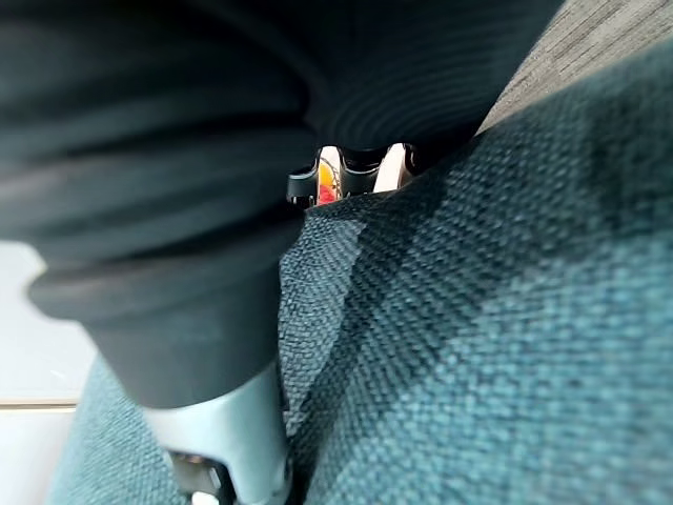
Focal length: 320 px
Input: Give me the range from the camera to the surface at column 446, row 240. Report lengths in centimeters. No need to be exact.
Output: About 8 centimeters.
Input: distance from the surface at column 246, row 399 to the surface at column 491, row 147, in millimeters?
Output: About 89 millimeters.
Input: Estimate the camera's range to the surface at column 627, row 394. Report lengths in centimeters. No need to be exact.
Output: About 5 centimeters.
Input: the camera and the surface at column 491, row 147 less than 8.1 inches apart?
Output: Yep.
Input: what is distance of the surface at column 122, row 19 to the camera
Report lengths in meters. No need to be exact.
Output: About 0.03 meters.
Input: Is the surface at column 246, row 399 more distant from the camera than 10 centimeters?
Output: Nope.
